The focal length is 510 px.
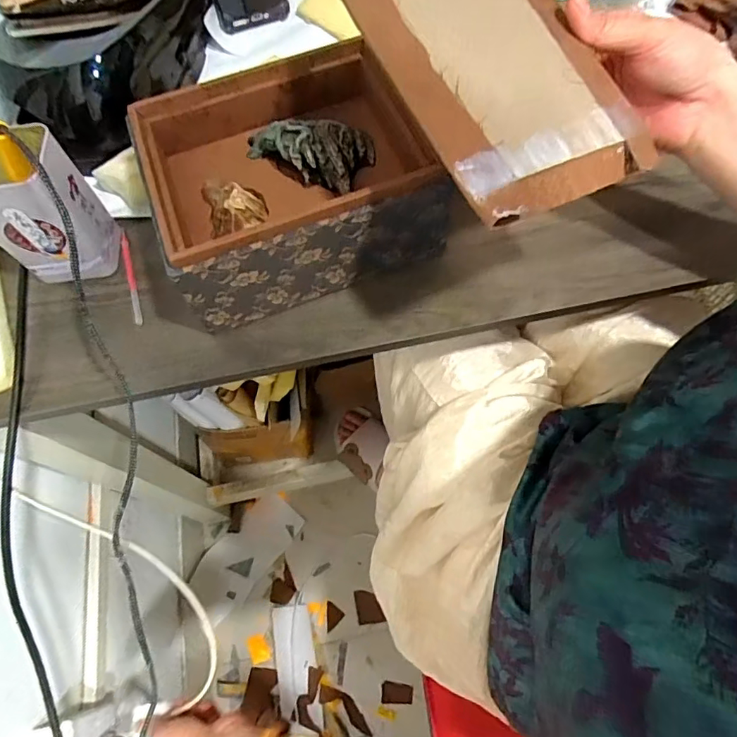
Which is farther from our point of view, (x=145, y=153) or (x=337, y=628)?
(x=337, y=628)

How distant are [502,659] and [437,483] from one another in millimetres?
152

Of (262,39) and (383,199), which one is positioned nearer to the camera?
(383,199)

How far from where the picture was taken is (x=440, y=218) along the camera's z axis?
0.41 m

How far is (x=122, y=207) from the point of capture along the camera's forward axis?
0.49 metres

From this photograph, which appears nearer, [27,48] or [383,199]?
[383,199]

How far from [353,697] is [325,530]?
301 millimetres

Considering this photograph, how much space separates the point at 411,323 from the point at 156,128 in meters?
0.26

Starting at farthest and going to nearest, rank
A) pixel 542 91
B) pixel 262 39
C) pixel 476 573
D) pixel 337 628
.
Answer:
pixel 337 628 > pixel 262 39 > pixel 476 573 > pixel 542 91

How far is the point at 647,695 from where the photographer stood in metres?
0.17

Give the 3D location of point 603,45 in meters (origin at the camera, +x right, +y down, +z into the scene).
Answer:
(0.150, -0.207, 0.325)

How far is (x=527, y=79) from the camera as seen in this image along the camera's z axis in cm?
30.6

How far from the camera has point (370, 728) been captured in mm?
914

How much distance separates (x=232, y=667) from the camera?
0.96m

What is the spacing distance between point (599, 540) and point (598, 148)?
0.22 meters

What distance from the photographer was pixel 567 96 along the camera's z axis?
0.31 metres

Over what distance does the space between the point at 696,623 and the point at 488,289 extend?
0.977 ft

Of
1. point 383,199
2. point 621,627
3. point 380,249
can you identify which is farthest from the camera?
point 380,249

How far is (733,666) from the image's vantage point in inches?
6.66

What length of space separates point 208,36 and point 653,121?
1.564 feet

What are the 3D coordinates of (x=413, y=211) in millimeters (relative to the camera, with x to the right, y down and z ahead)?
(34, -118, 382)

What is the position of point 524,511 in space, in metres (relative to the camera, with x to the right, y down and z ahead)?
(0.133, 0.121, 0.431)

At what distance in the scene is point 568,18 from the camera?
32.2cm
